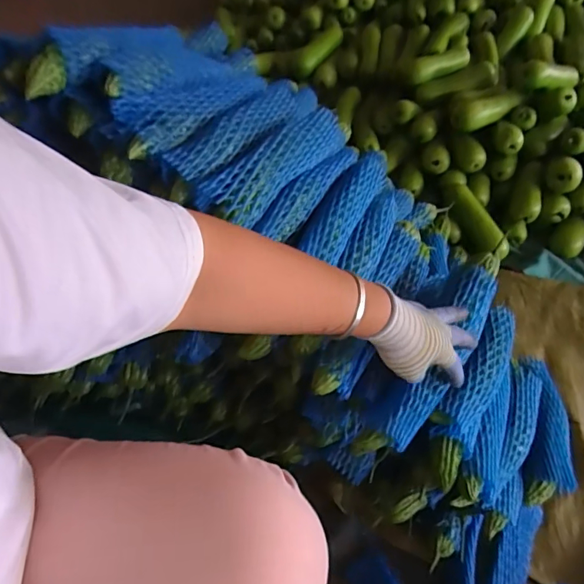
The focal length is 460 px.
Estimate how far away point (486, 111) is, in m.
1.102
